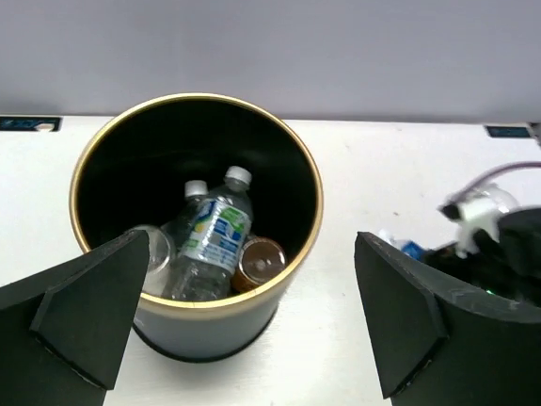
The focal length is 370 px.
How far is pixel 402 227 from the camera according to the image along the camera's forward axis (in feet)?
2.134

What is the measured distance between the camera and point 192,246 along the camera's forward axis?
0.398 metres

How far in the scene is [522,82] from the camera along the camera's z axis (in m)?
0.728

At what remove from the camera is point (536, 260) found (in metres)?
0.361

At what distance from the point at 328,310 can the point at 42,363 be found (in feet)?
1.683

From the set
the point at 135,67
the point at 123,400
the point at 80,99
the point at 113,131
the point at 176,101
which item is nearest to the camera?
the point at 113,131

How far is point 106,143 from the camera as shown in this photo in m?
0.340

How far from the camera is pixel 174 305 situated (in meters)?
0.270

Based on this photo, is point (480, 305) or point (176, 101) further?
point (176, 101)

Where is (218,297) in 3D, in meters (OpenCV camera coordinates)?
(-0.055, 0.099, 0.390)

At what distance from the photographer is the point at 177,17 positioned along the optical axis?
527mm

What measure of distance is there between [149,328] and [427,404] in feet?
1.142

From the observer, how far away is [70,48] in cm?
54.9

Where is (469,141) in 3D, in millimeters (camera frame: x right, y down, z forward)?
(419, -129, 781)

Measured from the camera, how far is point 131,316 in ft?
0.430

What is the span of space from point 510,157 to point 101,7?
0.808m

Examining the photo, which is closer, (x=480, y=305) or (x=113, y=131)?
(x=480, y=305)

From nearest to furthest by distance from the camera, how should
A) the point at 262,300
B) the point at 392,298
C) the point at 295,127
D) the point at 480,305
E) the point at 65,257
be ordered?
the point at 480,305 → the point at 392,298 → the point at 262,300 → the point at 65,257 → the point at 295,127

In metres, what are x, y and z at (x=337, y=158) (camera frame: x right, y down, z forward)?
(0.127, -0.084, 0.705)

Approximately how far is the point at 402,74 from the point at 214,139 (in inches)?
16.67

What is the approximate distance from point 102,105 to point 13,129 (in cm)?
15.6

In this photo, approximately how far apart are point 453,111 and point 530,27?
0.199 metres
